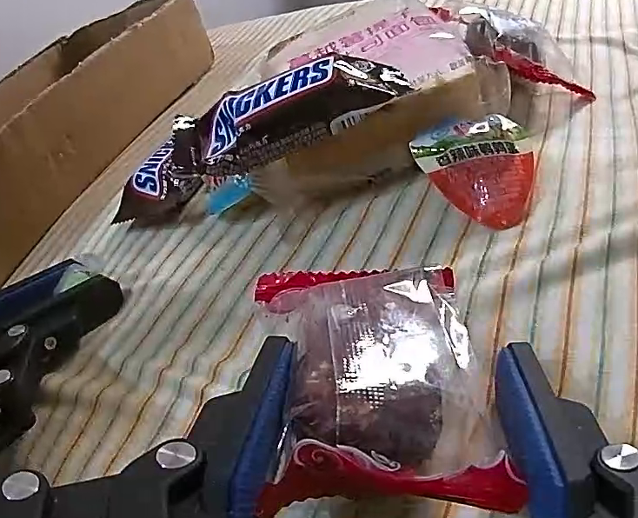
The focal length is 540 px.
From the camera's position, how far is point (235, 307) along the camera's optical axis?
0.568 feet

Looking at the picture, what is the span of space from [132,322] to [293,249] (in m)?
0.064

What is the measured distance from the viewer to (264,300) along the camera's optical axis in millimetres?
148

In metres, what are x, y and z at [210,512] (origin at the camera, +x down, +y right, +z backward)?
(0.037, -0.017, -0.071)

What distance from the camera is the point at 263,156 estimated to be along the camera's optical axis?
0.170m

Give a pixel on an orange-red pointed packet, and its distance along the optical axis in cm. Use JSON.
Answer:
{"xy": [480, 182], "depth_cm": 16.1}

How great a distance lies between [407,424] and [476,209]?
88 mm

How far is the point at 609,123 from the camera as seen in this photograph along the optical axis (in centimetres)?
18.3

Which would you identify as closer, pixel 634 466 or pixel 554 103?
pixel 634 466

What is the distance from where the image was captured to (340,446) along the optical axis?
0.092 metres

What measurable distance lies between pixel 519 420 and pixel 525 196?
3.60 inches

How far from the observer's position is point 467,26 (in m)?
0.207

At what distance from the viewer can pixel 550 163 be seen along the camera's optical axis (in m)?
0.175

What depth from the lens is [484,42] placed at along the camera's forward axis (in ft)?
0.646

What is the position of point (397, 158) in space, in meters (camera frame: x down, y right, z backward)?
(-0.035, 0.028, -0.186)

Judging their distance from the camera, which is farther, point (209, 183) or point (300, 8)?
point (300, 8)

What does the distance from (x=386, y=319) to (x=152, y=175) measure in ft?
0.495
